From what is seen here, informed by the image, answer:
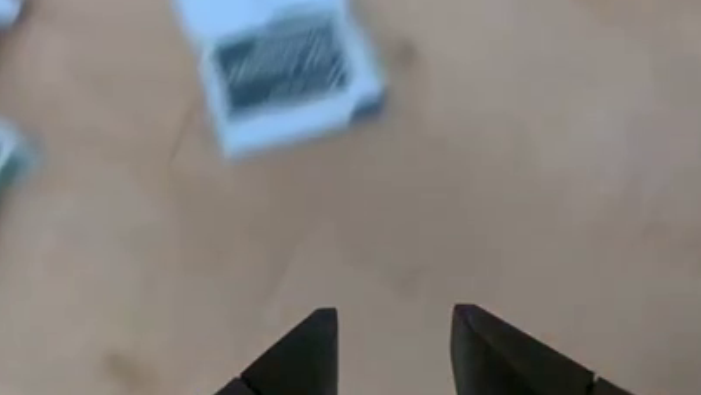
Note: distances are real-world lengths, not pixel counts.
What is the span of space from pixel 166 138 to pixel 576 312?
0.130 m

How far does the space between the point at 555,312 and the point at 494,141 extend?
0.055m

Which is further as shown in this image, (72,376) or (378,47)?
(72,376)

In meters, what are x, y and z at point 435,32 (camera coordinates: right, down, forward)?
(0.022, -0.044, 0.153)

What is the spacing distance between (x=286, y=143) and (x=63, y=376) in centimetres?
10.5

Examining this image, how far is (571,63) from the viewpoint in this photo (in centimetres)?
15.4

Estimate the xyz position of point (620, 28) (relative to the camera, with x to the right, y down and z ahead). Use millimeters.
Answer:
(71, -44, 152)

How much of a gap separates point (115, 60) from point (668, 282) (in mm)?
170

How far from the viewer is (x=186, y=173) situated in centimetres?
16.2

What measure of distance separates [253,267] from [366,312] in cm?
3.7

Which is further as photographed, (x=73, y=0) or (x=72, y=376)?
(x=72, y=376)

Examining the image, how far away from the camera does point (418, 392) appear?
0.571 ft

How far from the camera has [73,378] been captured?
0.576 feet

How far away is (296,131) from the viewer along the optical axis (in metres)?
0.157

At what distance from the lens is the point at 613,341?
16.9 centimetres

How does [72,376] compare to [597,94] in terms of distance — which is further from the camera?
[72,376]

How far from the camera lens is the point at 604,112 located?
15.6cm

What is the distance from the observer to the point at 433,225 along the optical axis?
0.536ft

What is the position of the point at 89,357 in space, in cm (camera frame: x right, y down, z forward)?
(-8.3, 5.1, 17.4)

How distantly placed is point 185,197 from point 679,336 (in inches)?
6.00

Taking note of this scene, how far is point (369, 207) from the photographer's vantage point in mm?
163
